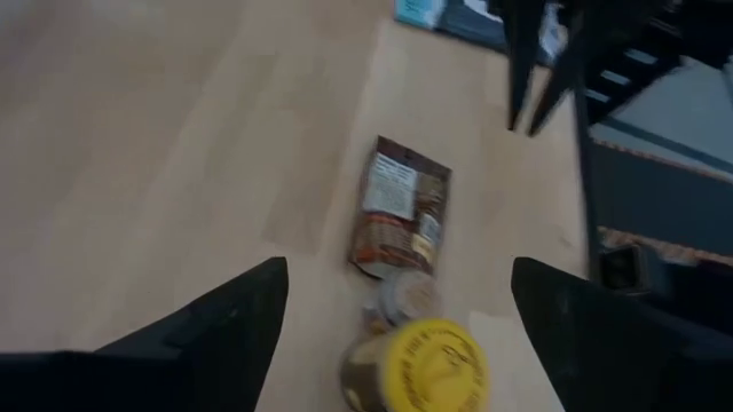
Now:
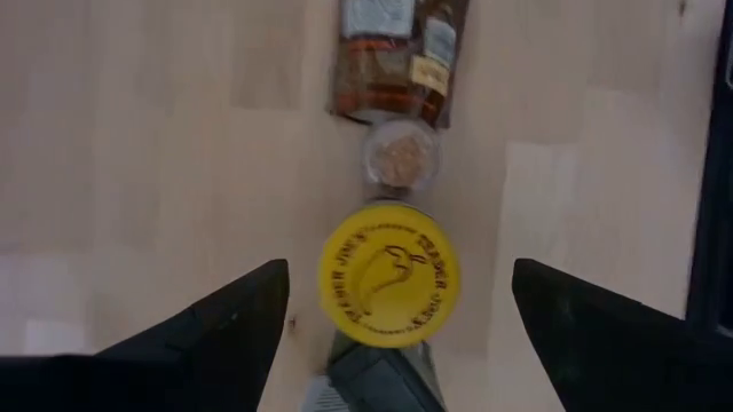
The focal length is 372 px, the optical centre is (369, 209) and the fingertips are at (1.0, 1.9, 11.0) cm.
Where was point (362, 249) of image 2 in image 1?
[426, 346]
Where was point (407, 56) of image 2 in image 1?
[409, 233]
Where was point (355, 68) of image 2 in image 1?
[371, 232]
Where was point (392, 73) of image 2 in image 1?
[398, 241]
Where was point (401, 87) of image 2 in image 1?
[405, 252]
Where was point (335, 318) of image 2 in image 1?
[398, 403]
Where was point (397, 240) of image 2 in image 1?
[449, 342]
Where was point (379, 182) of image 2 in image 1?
[394, 316]
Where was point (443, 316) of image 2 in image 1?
[479, 410]
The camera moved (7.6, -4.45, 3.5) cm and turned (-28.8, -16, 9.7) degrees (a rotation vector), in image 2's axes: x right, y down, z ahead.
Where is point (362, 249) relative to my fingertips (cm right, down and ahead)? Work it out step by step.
Same point in image 1: (426, 346)
Lens distortion: small
With the camera's turn undone = (426, 346) rotated by (28.8, 16, -9.7) degrees = (544, 135)
Parallax in x = 544 − 362 = 182 px
Pixels from centre = 544 − 369 = 175 px
Depth = (focal length × move right − pixels from centre × move ahead) ÷ parallax = (372 × 7.6 − 175 × 3.5) ÷ 182 = (2827.2 − 612.5) ÷ 182 = 2214.7 ÷ 182 = 12.2 cm
Right of the camera = (x − centre x) × depth ÷ focal length = (362 − 369) × 12.2 ÷ 372 = -0.2 cm
Down from the camera = (y − centre y) × depth ÷ focal length = (249 − 209) × 12.2 ÷ 372 = 1.3 cm
Offset = (right, down, depth) − fingertips = (-0.2, 1.3, 12.2) − (1.0, 1.9, 11.0) = (-1.2, -0.6, 1.2) cm
Between the fingers? maybe
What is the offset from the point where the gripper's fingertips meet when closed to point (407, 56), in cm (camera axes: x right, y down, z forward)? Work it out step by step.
Same point in image 1: (409, 233)
Lens distortion: small
With the camera's turn undone = (409, 233) rotated by (28.8, 16, -9.7) degrees = (519, 9)
Parallax in x = 519 − 407 = 112 px
Pixels from centre = 519 − 369 = 150 px
Depth = (focal length × move right − pixels from centre × move ahead) ÷ parallax = (372 × 7.6 − 150 × 3.5) ÷ 112 = (2827.2 − 525) ÷ 112 = 2302.2 ÷ 112 = 20.6 cm
Right of the camera = (x − centre x) × depth ÷ focal length = (407 − 369) × 20.6 ÷ 372 = 2.1 cm
Down from the camera = (y − centre y) × depth ÷ focal length = (56 − 209) × 20.6 ÷ 372 = -8.5 cm
Offset = (right, down, depth) − fingertips = (2.1, -8.5, 20.6) − (1.0, 1.9, 11.0) = (1.1, -10.4, 9.6) cm
Between the fingers? no
